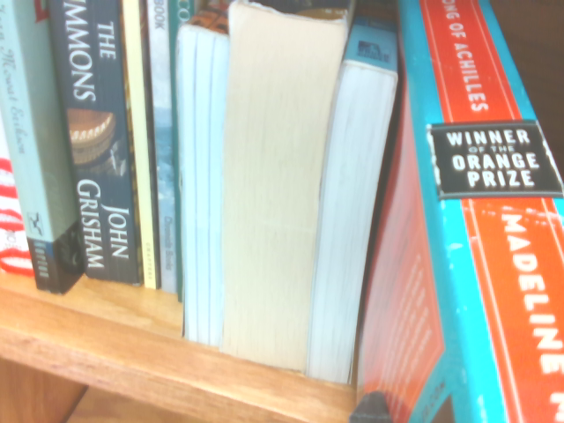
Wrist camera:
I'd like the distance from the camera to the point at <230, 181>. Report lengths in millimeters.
177
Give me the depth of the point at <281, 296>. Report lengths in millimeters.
195
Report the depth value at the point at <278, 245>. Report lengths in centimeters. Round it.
19
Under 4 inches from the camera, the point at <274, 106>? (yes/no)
no
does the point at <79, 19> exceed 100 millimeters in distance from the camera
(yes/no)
yes
